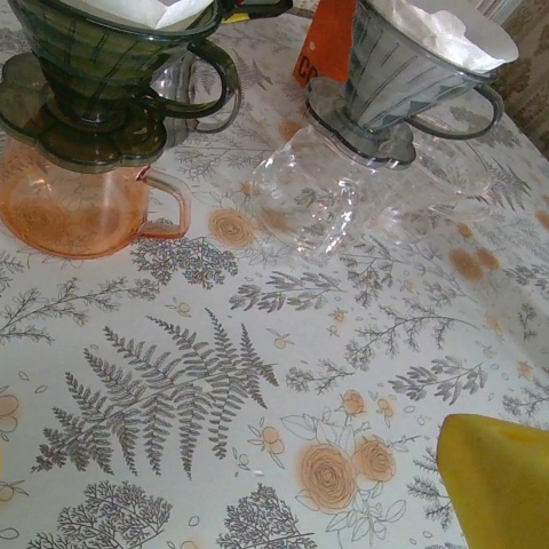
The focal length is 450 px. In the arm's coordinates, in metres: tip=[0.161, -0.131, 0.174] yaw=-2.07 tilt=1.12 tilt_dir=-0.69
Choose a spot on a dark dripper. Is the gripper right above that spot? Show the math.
Dark dripper: pixel (101, 70)
Spot straight below the gripper: (97, 530)
Offset right in the image: about -0.044 m
Offset up in the image: about 0.160 m
Image right, in the arm's axes = (cos(yaw), sin(yaw)) = (cos(-2.07), sin(-2.07)) = (-0.479, -0.878)
Image up, in the arm's axes = (-sin(yaw), cos(yaw)) = (0.878, -0.479)
Move = offset right * image right + offset up * image up = -0.044 * (-0.479, -0.878) + 0.160 * (0.878, -0.479) = (0.162, -0.038) m
Target = tip + move = (0.161, -0.131) + (0.162, -0.038) = (0.323, -0.169) m
Length of the move = sqrt(0.162^2 + (-0.038)^2) = 0.166 m
Lined up (within 0.02 m)? 0.166 >= 0.02, so no
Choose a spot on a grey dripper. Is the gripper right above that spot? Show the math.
Grey dripper: pixel (388, 87)
Spot straight below the gripper: (97, 530)
Offset right in the image: about 0.124 m
Offset up in the image: about 0.230 m
Image right, in the arm's axes = (cos(yaw), sin(yaw)) = (cos(-2.07), sin(-2.07)) = (-0.479, -0.878)
Image up, in the arm's axes = (-sin(yaw), cos(yaw)) = (0.878, -0.479)
Move = offset right * image right + offset up * image up = 0.124 * (-0.479, -0.878) + 0.230 * (0.878, -0.479) = (0.143, -0.219) m
Target = tip + move = (0.161, -0.131) + (0.143, -0.219) = (0.304, -0.350) m
Length of the move = sqrt(0.143^2 + (-0.219)^2) = 0.262 m
Lined up (within 0.02 m)? 0.262 >= 0.02, so no
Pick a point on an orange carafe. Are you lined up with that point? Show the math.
Orange carafe: pixel (72, 205)
Spot straight below the gripper: (97, 530)
Offset right in the image: about -0.047 m
Offset up in the image: about 0.202 m
Image right, in the arm's axes = (cos(yaw), sin(yaw)) = (cos(-2.07), sin(-2.07)) = (-0.479, -0.878)
Image up, in the arm's axes = (-sin(yaw), cos(yaw)) = (0.878, -0.479)
Move = offset right * image right + offset up * image up = -0.047 * (-0.479, -0.878) + 0.202 * (0.878, -0.479) = (0.200, -0.055) m
Target = tip + move = (0.161, -0.131) + (0.200, -0.055) = (0.361, -0.186) m
Length of the move = sqrt(0.200^2 + (-0.055)^2) = 0.207 m
Lined up (within 0.02 m)? 0.207 >= 0.02, so no
